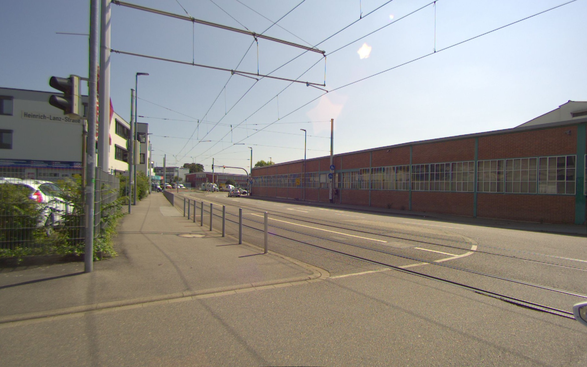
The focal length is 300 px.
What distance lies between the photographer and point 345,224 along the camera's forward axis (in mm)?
12433

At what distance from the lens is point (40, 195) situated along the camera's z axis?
756 centimetres

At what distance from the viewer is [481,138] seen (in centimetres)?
1938

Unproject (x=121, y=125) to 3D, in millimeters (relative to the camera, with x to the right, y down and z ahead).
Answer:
(-27263, -9106, 47138)

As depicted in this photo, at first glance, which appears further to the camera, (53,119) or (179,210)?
(179,210)

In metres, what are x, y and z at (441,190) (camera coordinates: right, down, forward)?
(10.45, 0.36, 21.67)

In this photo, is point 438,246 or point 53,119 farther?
point 438,246

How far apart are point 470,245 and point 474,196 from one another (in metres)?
13.6

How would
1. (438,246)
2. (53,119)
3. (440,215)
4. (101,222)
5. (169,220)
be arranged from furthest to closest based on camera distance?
1. (440,215)
2. (169,220)
3. (438,246)
4. (101,222)
5. (53,119)

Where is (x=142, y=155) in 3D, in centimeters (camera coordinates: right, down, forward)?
(-2643, -500, 5200)

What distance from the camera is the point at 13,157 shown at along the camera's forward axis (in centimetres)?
3224

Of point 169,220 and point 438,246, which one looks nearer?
point 438,246

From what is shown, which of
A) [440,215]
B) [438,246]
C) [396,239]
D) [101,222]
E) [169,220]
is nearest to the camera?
[101,222]

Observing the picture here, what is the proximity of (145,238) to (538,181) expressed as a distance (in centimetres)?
1993

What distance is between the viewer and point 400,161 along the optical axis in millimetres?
24859

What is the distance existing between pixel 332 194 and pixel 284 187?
15.0 m

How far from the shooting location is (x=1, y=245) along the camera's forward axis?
5427mm

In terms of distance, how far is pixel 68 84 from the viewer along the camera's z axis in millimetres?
4325

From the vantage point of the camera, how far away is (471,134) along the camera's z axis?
19837mm

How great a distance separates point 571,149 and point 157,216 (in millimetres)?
20835

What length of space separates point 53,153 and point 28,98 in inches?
239

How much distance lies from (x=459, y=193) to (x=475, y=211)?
161 cm

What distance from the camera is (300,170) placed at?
42.2 metres
